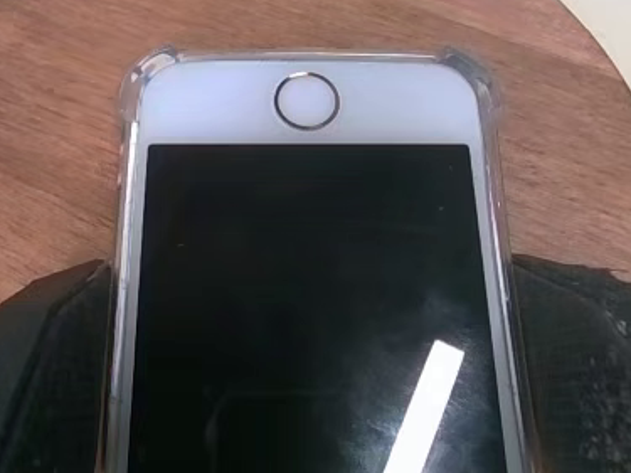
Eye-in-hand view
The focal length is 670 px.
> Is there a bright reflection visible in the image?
Yes, there is a bright reflection visible.
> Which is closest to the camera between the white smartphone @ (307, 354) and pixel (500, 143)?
The white smartphone @ (307, 354).
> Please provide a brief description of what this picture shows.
A white smartphone in a clear protective case lies on a brown wood-grain surface, with its round home button toward the top of the picture and dark gripper fingers on either side.
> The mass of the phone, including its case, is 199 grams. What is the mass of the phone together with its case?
199 grams
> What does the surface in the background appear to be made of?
Wood or a wood-like laminate
